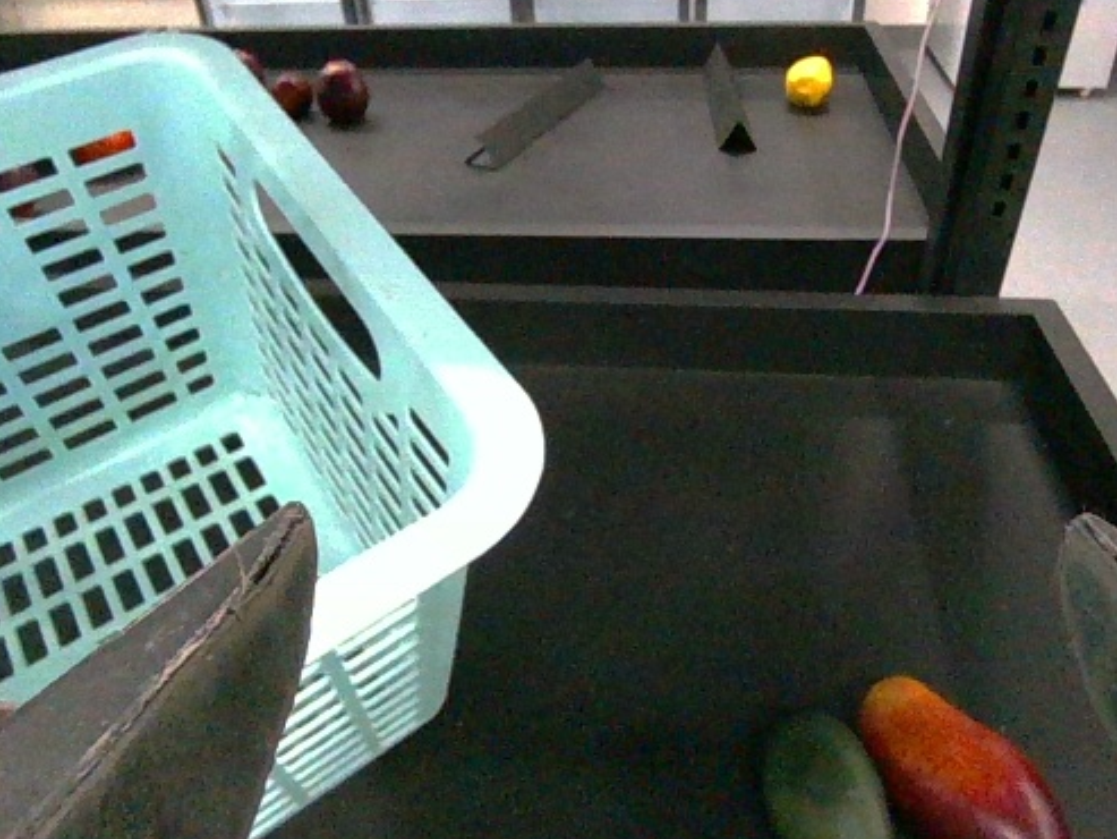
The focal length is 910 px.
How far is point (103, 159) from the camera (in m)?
0.375
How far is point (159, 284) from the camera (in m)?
0.416
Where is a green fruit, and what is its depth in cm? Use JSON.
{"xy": [828, 792], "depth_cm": 43.4}
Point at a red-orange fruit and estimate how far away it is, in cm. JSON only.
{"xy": [964, 774], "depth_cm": 43.5}
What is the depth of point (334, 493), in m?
0.419
